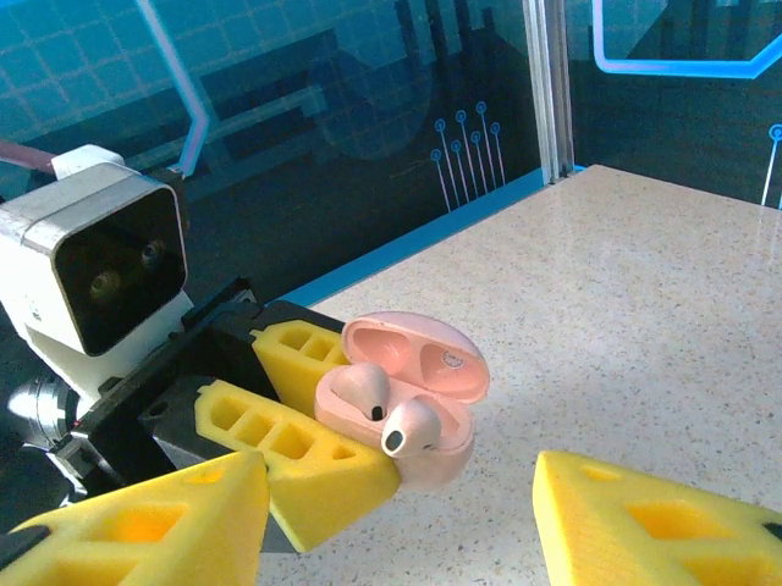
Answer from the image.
The approach-axis offset between the TCP and the charging case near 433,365 is 53 mm.
In the left-right direction, the charging case is displaced from the claw by 11 mm right.
The gap between the jaw tips and the small pale earbud near 362,383 is about 44 mm.
